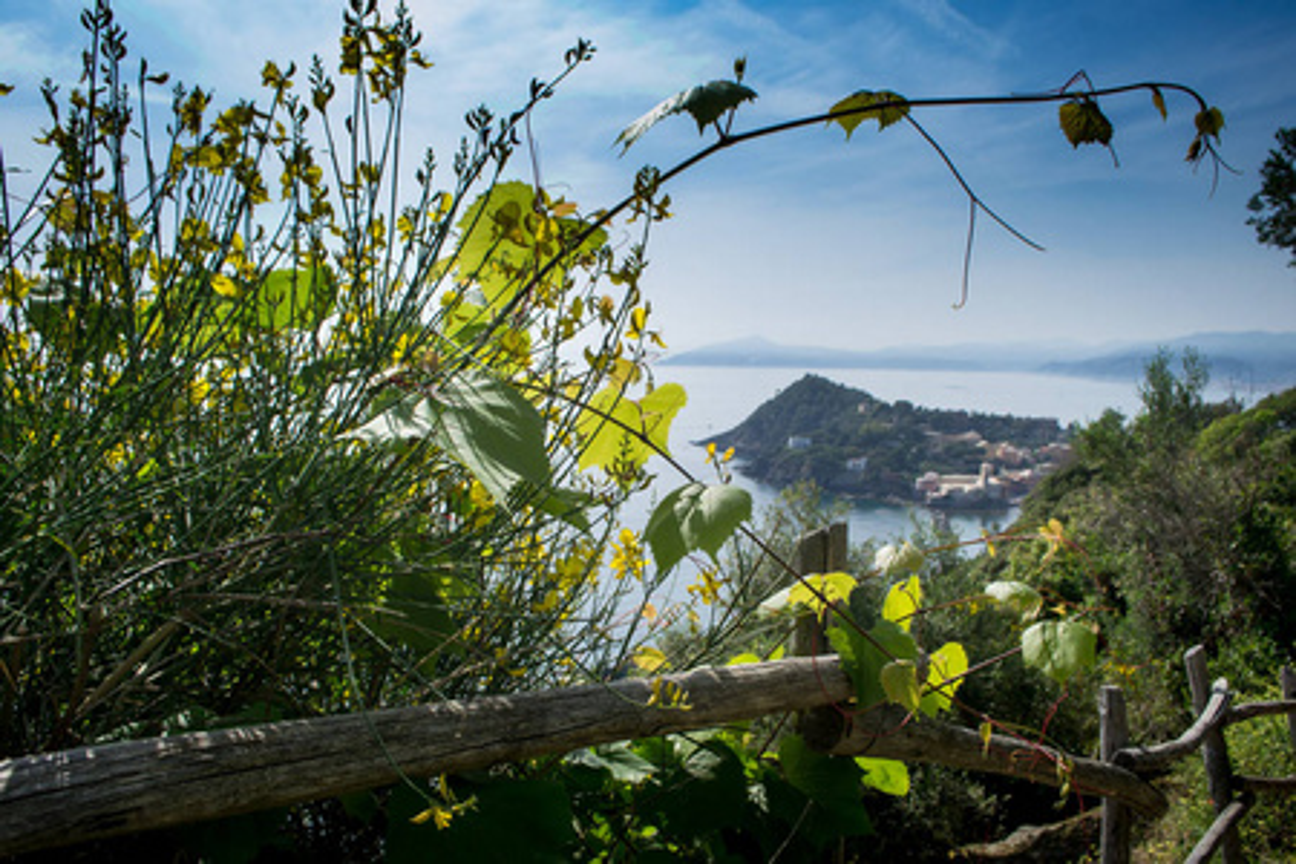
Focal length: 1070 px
* **estimated depth of the weathered log at <992, 756>:** 8.6ft
* **the surface at <718, 701> ↔ the weathered log at <992, 756> distance:** 3.2ft
* **measured depth of the surface at <355, 41>:** 4.6ft
* **camera depth of the surface at <758, 692>:** 6.9ft
